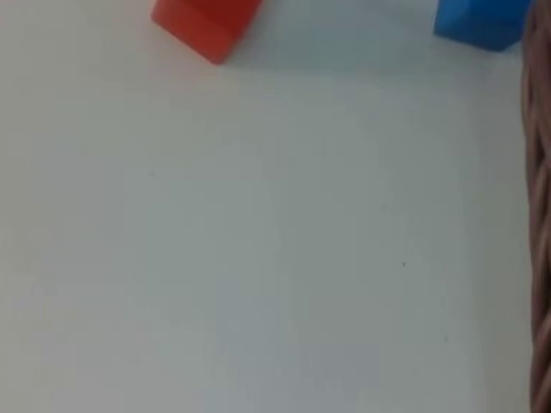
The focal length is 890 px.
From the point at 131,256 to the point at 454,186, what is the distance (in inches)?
5.04

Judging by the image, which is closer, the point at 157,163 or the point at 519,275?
the point at 157,163

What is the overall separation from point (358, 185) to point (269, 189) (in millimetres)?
35

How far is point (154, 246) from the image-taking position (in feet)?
0.999

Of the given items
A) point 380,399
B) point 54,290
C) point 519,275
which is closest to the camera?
point 54,290

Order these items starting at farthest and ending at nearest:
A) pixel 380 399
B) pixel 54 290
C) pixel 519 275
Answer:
pixel 519 275 > pixel 380 399 > pixel 54 290

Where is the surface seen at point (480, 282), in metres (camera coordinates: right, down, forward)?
(0.079, 0.029, 0.340)

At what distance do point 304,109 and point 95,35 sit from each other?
0.078 meters

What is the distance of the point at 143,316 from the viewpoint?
299 mm

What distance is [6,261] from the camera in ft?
0.949

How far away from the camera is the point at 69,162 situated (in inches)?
11.87

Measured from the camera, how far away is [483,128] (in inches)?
13.93

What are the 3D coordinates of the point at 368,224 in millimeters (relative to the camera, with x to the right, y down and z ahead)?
(35, 7, 330)

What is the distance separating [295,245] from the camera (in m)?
0.320

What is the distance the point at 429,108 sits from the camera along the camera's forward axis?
0.348 metres

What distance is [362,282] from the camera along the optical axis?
0.325m

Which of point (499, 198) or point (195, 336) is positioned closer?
point (195, 336)

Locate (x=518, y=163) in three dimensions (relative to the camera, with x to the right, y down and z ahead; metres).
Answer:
(0.097, -0.017, 0.355)

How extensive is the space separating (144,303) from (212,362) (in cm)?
3.1

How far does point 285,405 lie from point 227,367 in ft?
0.081

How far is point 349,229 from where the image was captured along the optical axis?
0.328 metres

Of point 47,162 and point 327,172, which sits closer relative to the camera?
point 47,162

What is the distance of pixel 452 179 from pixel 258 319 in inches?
3.81
